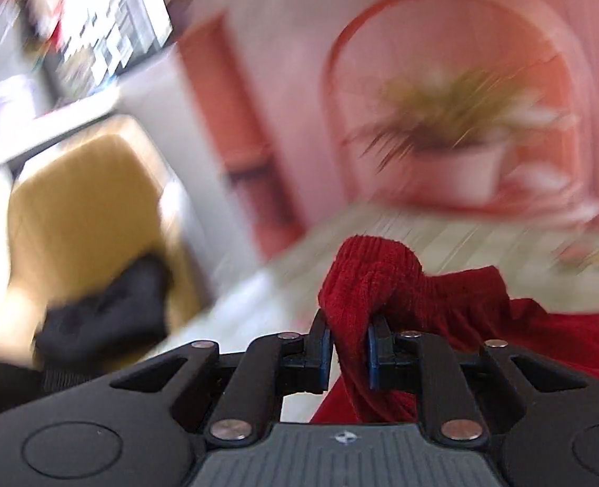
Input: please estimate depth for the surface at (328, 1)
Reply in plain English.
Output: The depth of the surface at (328, 1) is 0.493 m.
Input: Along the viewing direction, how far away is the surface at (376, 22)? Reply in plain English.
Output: Relative to the camera, the surface at (376, 22) sits at a depth of 0.472 m.
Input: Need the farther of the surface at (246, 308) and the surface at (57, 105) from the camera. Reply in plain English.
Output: Between the surface at (246, 308) and the surface at (57, 105), the object deeper in the scene is the surface at (57, 105).
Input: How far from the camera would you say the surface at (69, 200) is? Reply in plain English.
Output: Judging by eye, the surface at (69, 200) is 0.792 m from the camera.
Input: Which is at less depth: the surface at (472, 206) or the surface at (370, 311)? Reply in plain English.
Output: Between the surface at (370, 311) and the surface at (472, 206), the nearer to the camera turns out to be the surface at (370, 311).
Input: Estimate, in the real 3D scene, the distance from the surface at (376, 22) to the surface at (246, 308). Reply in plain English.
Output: The distance separating the surface at (376, 22) and the surface at (246, 308) is roughly 0.417 m.
